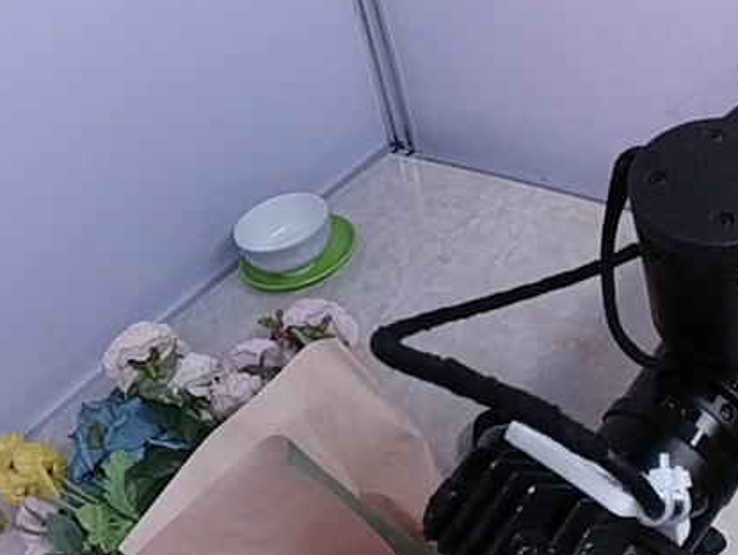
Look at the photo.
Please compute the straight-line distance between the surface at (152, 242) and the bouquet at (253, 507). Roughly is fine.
44 cm.

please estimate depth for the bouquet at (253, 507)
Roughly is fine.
40 cm.

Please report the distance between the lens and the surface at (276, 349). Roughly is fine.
59 cm.

